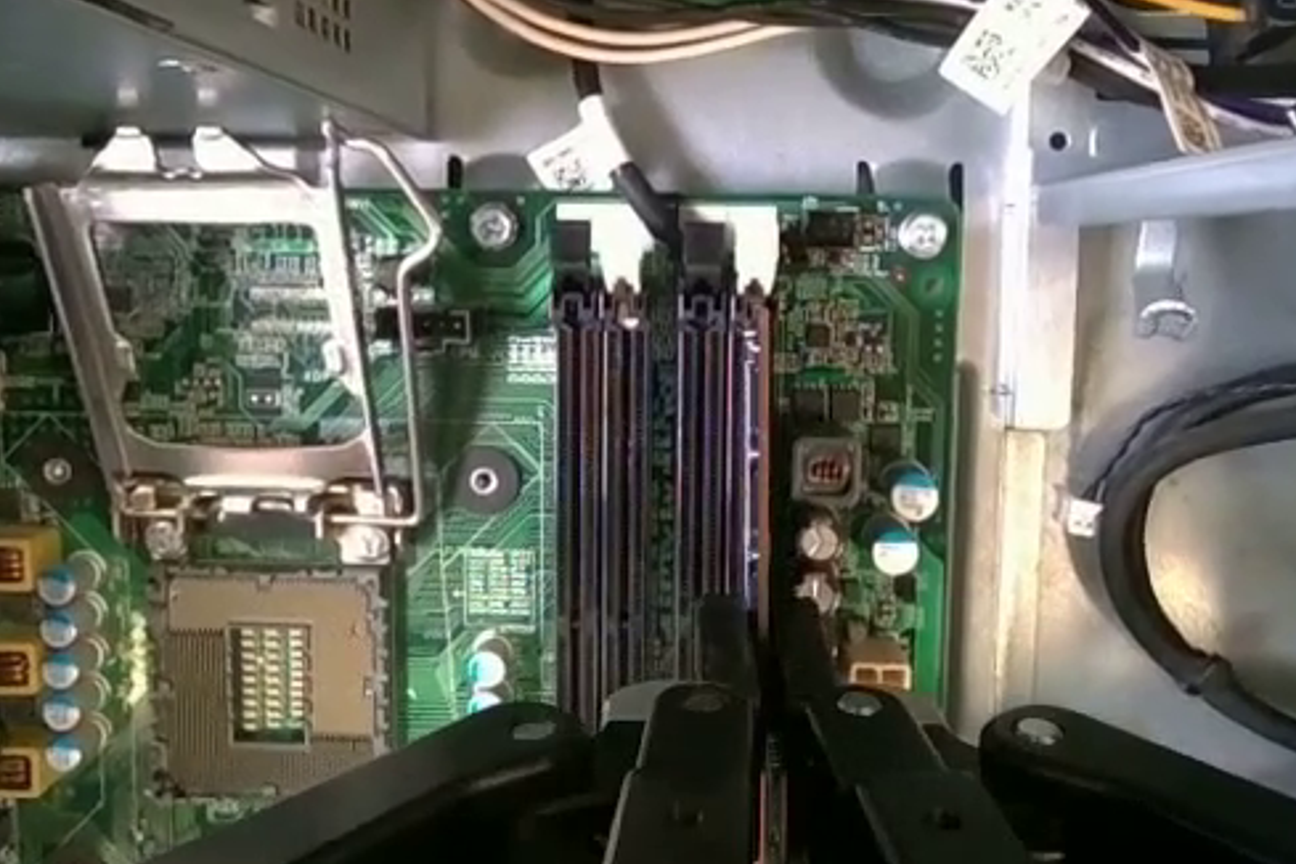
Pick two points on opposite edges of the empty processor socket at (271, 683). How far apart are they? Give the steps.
True span ≈ 3.8 cm
Opposite edges: (168, 683), (382, 683)
Span in the image = 382 - 168 = 214 px
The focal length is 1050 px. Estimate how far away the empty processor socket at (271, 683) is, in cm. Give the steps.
Depth = focal length · true span / span in the image = 1050 · 3.8 / 214 = 18.6 cm
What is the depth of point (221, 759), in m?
0.183
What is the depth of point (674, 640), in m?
0.167
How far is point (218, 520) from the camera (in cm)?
17.9
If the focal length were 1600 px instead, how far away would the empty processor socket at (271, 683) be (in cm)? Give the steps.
Depth = focal length · true span / span in the image = 1600 · 3.8 / 214 = 28.4 cm
